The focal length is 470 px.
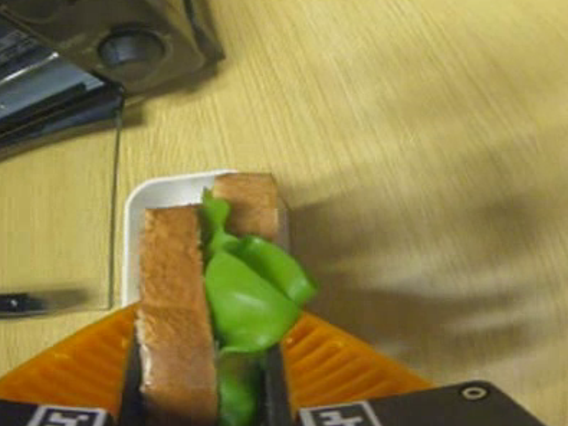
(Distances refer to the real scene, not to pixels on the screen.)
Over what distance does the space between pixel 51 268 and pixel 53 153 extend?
101 millimetres

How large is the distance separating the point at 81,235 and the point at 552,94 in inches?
11.82

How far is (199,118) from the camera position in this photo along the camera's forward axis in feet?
0.920

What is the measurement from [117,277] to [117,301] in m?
0.018

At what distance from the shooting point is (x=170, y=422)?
0.100 meters

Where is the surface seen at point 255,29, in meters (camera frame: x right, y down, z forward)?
(-0.016, -0.134, 0.280)

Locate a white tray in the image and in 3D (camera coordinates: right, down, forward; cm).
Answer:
(157, 192), at (-6.1, -1.1, 22.4)

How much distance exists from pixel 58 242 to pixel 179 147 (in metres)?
0.117

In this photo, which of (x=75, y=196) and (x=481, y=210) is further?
(x=75, y=196)

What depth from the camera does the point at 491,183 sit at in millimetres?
212

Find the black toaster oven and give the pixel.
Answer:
[20, 28]

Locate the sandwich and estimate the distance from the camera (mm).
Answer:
(212, 302), 116 mm

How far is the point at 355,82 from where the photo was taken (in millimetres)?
249

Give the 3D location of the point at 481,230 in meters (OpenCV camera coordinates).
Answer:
(0.093, 0.012, 0.209)

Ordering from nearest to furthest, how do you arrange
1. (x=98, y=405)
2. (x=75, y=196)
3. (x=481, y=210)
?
(x=98, y=405) < (x=481, y=210) < (x=75, y=196)

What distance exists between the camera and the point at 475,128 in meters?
0.221

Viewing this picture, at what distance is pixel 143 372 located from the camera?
101 mm

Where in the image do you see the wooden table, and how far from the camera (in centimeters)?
(493,114), 21.9 centimeters

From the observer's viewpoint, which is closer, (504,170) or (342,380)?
(342,380)

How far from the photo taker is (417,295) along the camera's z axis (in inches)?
8.35

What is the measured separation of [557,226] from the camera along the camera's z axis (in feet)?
0.642
